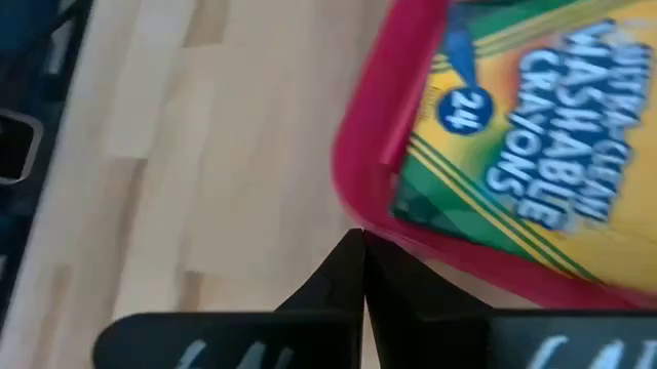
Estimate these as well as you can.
| the crayon box @ (524, 154) depth (from camera) | 8.7 centimetres. |
| far object the point at (547, 254) vs the point at (189, 151) | The point at (189, 151). |
| larger camera distance the point at (414, 216) or the point at (119, 176) | The point at (119, 176). |
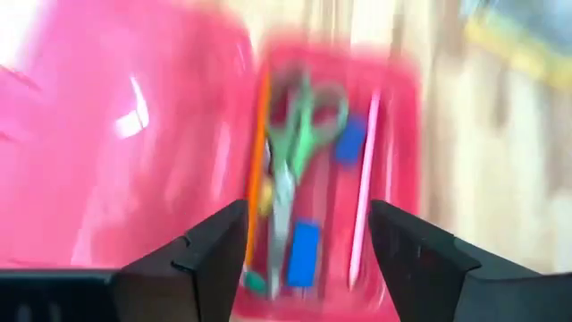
| the point at (385, 264) depth (from camera) | 9.2 centimetres. |
| far object the point at (522, 35) vs the green-handled scissors @ (295, 134) | The point at (522, 35). |
| larger camera distance the orange pencil @ (257, 170) or the point at (424, 253) | The orange pencil @ (257, 170). |
